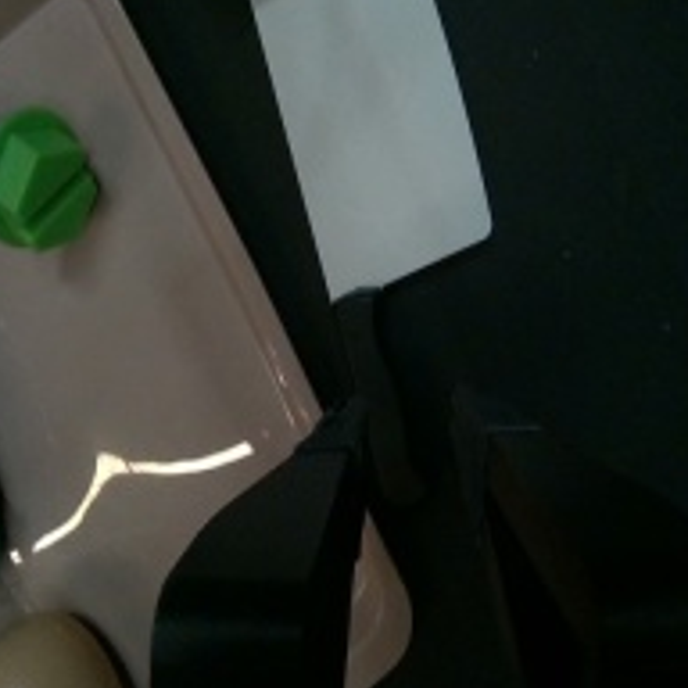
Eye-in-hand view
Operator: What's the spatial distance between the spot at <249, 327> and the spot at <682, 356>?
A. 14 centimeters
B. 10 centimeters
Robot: A
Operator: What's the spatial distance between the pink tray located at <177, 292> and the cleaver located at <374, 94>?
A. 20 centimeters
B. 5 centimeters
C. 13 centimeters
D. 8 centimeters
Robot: D
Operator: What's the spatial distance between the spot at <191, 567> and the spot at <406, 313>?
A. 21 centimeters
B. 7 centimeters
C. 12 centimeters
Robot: C
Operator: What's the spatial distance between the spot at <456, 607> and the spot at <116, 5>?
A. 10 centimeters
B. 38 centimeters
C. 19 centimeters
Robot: C
